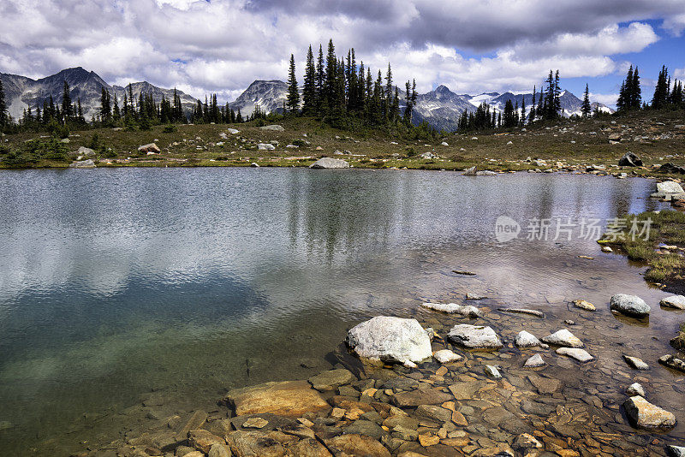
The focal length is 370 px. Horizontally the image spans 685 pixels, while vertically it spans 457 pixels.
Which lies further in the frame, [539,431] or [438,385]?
[438,385]

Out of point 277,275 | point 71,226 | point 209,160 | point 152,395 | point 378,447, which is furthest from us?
point 209,160

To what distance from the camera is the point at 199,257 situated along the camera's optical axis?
50.3ft

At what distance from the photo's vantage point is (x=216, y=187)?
36.5 meters

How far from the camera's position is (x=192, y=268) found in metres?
14.0

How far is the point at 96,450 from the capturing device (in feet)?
19.4

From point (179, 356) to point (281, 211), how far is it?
17416 millimetres

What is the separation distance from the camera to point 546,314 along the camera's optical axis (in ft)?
35.1

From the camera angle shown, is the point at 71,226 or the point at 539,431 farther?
the point at 71,226

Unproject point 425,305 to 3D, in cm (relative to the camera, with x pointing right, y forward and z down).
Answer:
(250, 1109, 229)

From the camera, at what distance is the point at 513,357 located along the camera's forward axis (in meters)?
8.52

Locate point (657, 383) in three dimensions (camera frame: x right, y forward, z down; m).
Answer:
(6.36, 7.50, 3.14)

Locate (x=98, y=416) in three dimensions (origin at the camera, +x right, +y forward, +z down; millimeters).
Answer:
(-4408, 6688, 3389)

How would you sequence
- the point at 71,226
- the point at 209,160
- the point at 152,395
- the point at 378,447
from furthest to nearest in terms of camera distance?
the point at 209,160, the point at 71,226, the point at 152,395, the point at 378,447

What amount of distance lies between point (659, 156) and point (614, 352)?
3233 inches

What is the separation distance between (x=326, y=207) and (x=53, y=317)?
62.7 feet

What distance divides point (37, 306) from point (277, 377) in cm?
832

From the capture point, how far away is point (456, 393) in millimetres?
7266

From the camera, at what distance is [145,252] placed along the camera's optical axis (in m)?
15.8

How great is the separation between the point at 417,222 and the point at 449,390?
52.5ft

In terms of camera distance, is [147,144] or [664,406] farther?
[147,144]

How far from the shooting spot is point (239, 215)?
78.4ft

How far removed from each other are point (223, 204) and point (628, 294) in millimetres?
24446
